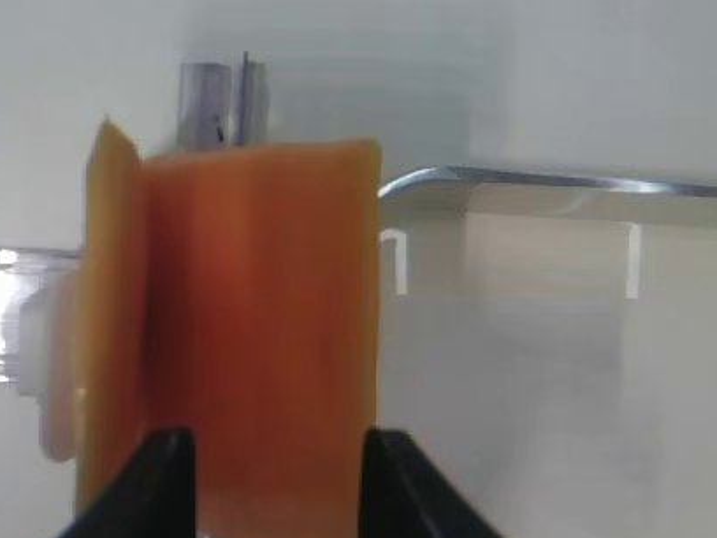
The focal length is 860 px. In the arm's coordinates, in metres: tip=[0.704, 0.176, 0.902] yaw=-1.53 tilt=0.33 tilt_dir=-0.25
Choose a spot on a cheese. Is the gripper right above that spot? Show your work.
Cheese: at (269, 340)
Spot straight below the gripper: (256, 400)
Offset right in the image: about 0.002 m
Offset up in the image: about 0.011 m
Image right, in the arm's axes = (cos(yaw), sin(yaw)) = (cos(-1.53), sin(-1.53)) = (0.041, -0.999)
Image up, in the arm's axes = (-sin(yaw), cos(yaw)) = (0.999, 0.041)
Move = offset right * image right + offset up * image up = 0.002 * (0.041, -0.999) + 0.011 * (0.999, 0.041) = (0.011, -0.002) m
Target = tip + move = (0.704, 0.176) + (0.011, -0.002) = (0.715, 0.174) m
Distance to move = sqrt(0.011^2 + (-0.002)^2) = 0.011 m
Lined up (within 0.02 m)? 0.011 < 0.02, so yes
